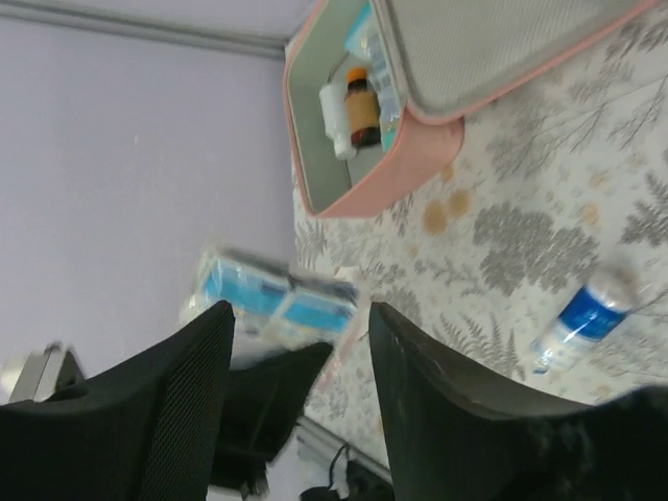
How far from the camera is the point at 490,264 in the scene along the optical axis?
46.4 centimetres

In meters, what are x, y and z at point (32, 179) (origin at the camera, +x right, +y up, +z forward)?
(-0.471, 0.112, 0.671)

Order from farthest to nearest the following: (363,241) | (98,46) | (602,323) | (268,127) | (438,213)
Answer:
(268,127)
(98,46)
(363,241)
(438,213)
(602,323)

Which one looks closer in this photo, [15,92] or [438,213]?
[438,213]

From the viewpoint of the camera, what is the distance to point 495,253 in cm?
45.7

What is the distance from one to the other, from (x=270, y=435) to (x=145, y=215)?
573mm

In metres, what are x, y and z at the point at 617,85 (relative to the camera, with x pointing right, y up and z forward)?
(0.213, 0.125, 0.355)

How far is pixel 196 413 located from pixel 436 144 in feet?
1.384

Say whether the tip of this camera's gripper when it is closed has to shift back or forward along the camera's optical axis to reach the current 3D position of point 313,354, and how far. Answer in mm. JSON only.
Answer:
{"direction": "forward", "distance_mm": 129}

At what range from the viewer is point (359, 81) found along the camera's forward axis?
1.926 feet

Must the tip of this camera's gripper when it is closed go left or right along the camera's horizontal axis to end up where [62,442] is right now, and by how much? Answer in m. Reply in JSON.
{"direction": "left", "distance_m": 0.018}

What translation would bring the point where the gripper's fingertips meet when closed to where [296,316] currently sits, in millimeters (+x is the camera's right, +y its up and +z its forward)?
(-11, -18, 109)

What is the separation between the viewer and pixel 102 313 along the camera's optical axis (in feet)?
2.330

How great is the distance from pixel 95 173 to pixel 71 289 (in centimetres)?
19.3

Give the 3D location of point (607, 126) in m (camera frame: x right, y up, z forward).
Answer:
(0.211, 0.095, 0.362)

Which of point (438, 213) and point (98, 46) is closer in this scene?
point (438, 213)

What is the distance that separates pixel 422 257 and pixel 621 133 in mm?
246

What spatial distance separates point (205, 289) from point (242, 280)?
0.021m

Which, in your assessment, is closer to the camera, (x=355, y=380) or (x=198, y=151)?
(x=355, y=380)

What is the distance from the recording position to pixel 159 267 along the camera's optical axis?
76.0 cm

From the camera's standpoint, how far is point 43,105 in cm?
68.4

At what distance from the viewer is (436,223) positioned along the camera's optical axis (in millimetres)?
527

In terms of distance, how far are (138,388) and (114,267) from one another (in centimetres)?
72.7

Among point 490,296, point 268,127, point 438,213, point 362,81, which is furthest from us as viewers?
point 268,127

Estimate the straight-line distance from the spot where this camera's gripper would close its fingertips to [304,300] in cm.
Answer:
10.2

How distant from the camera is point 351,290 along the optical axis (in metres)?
0.264

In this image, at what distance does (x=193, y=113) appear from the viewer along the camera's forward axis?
0.806 m
